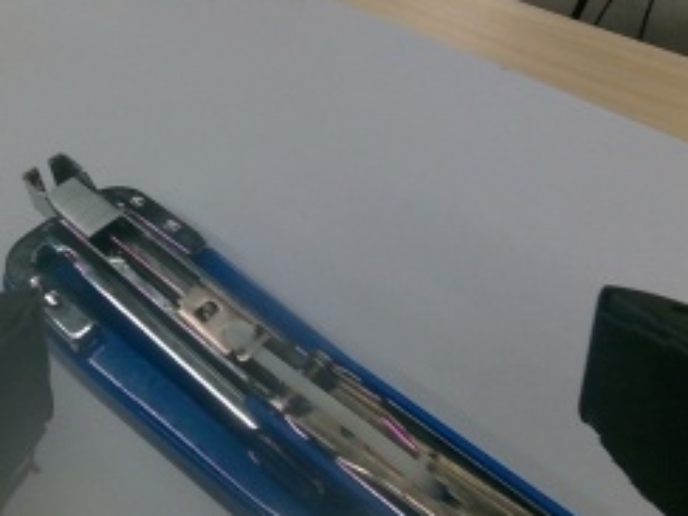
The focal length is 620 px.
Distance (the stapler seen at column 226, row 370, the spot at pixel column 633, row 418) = 8.9 cm
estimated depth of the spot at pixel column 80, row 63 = 27.8 cm
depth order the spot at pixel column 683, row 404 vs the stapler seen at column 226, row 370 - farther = the stapler seen at column 226, row 370
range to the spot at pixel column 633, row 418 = 8.8 cm
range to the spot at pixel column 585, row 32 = 35.5 cm
